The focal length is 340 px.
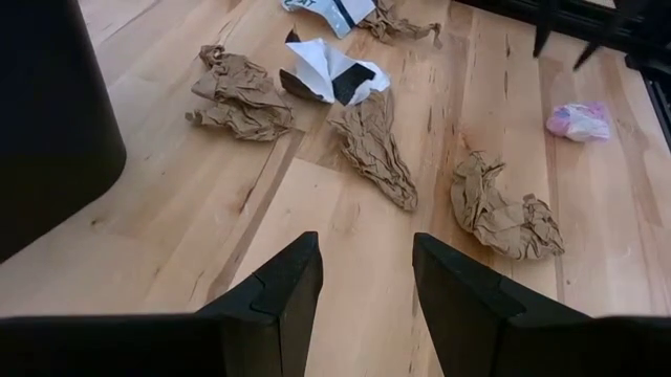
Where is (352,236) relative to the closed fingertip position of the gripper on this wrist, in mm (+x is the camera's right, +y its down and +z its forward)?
(1, 13, 141)

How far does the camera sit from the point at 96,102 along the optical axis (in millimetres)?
199

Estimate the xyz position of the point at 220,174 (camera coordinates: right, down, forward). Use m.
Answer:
(-0.091, -0.015, 0.263)

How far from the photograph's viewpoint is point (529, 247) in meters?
0.242

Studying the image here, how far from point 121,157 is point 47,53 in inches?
3.84

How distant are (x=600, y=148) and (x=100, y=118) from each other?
0.438 metres

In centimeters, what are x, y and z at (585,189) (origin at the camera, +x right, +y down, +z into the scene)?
(22.8, -0.4, 31.0)

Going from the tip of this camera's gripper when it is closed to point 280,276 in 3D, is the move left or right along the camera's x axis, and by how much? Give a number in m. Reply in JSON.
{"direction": "left", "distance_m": 0.023}

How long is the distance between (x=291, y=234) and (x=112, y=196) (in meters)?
0.130

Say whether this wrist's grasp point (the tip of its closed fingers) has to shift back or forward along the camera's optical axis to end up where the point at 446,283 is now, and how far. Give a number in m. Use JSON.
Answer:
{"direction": "back", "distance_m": 0.028}

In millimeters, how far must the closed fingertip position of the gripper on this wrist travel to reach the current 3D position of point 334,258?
133

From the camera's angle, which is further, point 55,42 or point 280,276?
point 55,42

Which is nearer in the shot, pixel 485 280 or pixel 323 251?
pixel 485 280

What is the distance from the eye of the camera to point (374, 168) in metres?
0.278

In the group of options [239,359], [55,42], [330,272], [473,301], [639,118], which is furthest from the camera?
[639,118]

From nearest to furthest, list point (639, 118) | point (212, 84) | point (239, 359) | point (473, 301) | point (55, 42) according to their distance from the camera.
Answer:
point (239, 359)
point (473, 301)
point (55, 42)
point (212, 84)
point (639, 118)

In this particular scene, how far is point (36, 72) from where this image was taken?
156mm

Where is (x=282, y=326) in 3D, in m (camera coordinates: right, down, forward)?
(-0.010, 0.025, 0.063)

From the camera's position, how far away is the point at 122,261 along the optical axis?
0.708ft

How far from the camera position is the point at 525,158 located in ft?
1.055

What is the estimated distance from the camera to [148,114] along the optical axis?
11.20 inches

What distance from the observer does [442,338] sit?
84mm

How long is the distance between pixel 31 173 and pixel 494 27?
511 mm

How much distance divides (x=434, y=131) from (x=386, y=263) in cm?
14.8

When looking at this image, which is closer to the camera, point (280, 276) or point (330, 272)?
point (280, 276)

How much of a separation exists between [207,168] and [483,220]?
21.0cm

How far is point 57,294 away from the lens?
200 mm
